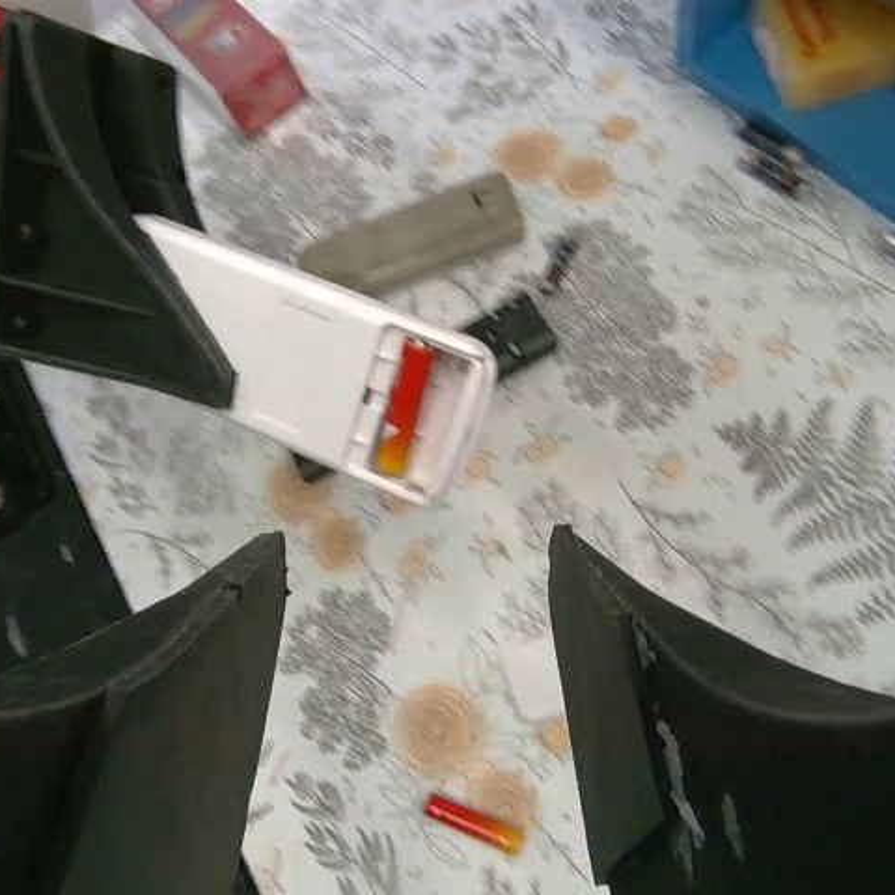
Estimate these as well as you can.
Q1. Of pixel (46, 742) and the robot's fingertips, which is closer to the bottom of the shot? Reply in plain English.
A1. Pixel (46, 742) is closer to the bottom edge than the robot's fingertips.

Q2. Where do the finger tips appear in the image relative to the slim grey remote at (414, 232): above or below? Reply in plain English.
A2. In the image, the finger tips are below the slim grey remote at (414, 232).

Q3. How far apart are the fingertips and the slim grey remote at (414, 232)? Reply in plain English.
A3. 299 mm, roughly.

